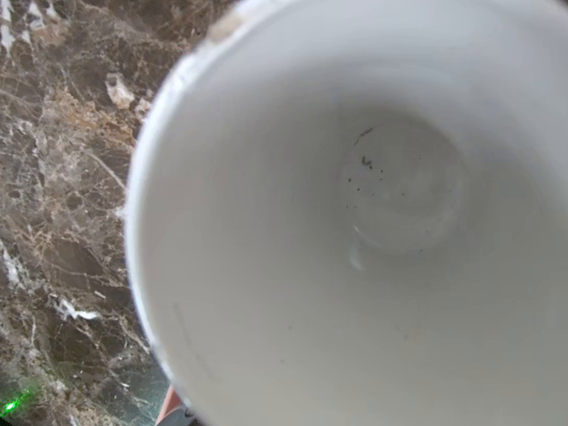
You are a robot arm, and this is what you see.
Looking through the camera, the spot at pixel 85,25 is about nineteen centimetres away.
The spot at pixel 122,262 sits twenty-one centimetres from the camera.
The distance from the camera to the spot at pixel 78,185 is twenty-one centimetres.
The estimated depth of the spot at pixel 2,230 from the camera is twenty-four centimetres.
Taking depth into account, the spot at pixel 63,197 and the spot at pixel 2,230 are five centimetres apart.
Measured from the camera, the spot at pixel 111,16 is nineteen centimetres away.
